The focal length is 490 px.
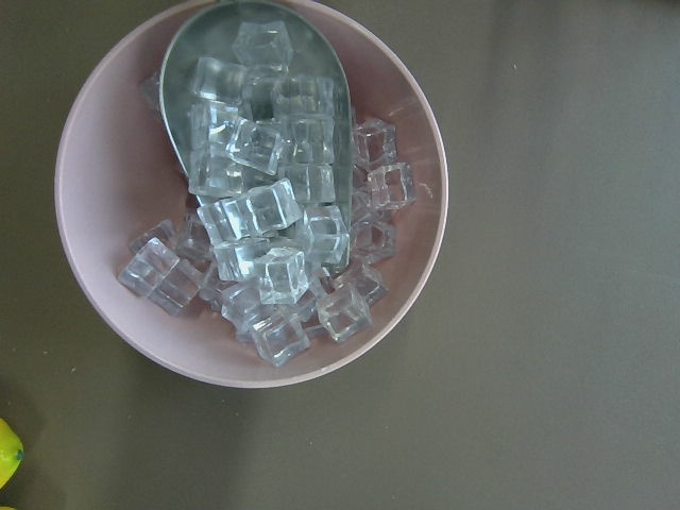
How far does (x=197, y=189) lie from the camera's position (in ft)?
0.858

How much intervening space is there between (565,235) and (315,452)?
9.26 inches

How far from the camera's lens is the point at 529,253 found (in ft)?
1.130

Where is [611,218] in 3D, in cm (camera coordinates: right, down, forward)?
(18.8, -2.4, 34.2)

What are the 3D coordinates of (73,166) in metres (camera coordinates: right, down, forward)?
(-0.141, -0.046, 0.259)

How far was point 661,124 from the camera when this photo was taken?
1.113 ft

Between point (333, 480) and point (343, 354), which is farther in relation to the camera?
point (333, 480)

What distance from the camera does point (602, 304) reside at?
34.5 cm

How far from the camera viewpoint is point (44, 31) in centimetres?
34.7

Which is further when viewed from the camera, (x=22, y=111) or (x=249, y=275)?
(x=22, y=111)

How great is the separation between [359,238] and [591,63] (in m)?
0.207

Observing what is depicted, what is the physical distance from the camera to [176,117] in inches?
10.13

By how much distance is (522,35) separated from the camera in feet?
1.114

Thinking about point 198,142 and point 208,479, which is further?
point 208,479

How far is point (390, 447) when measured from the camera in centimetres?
35.2

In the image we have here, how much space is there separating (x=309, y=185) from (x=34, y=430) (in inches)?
11.12

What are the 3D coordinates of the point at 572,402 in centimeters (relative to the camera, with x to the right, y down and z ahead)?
(16.3, 10.5, 34.8)

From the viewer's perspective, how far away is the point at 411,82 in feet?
0.802

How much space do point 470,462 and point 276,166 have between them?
0.251 metres

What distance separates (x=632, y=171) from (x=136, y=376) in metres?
0.380

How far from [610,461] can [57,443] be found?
398mm
